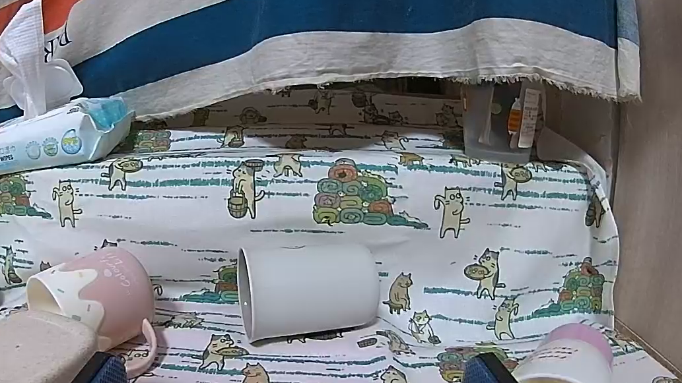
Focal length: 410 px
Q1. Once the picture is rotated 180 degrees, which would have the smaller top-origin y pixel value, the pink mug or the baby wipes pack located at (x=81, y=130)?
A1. the pink mug

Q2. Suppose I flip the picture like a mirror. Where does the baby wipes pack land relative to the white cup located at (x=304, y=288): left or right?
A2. right

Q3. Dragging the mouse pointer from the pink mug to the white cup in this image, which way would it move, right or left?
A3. right

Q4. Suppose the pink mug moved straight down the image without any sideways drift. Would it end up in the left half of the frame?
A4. yes

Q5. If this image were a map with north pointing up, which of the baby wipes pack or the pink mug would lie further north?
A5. the baby wipes pack

